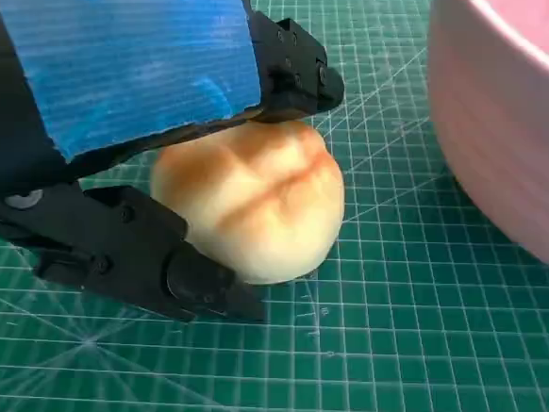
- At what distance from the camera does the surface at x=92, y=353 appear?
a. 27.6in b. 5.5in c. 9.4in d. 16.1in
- b.
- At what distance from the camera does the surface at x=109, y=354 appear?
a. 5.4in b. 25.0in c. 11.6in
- a.
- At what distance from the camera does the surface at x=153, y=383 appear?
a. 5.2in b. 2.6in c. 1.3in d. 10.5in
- a.
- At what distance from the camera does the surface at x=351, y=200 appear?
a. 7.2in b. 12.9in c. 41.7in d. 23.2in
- a.
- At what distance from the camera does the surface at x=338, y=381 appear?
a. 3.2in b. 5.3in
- b.
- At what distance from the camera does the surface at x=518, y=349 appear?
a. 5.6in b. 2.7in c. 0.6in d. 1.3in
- a.
